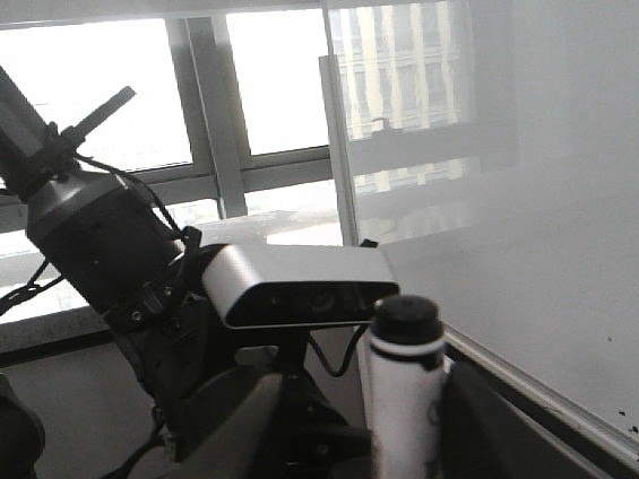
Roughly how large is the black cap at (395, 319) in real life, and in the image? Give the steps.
Physical size ≈ 1.2 cm
Edges: (373, 319), (437, 319)
Size in the image = 437 − 373 = 64 px
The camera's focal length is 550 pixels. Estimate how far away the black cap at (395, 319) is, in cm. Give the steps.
Depth = focal length × physical size / size in the image = 550 × 1.2 / 64 = 10.3 cm
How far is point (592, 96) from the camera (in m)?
0.32
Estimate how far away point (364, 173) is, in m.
0.70
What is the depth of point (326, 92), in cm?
72.5
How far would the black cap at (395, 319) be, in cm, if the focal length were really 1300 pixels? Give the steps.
Depth = focal length × physical size / size in the image = 1300 × 1.2 / 64 = 24.4 cm
